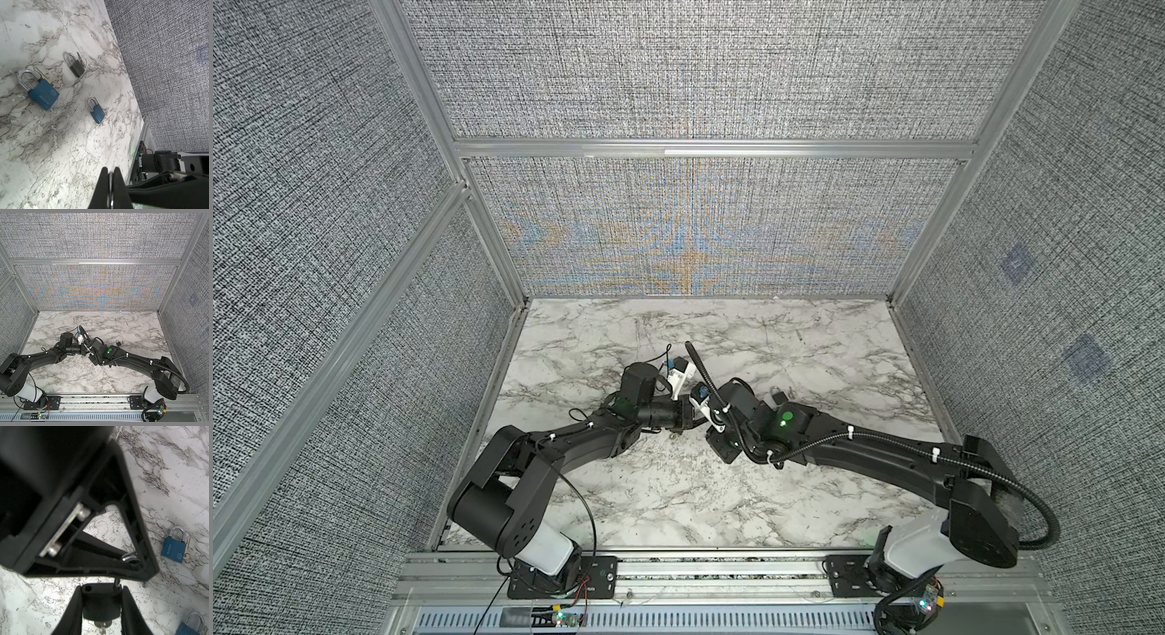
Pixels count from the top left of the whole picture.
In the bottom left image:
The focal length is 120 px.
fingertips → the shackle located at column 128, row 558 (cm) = 4
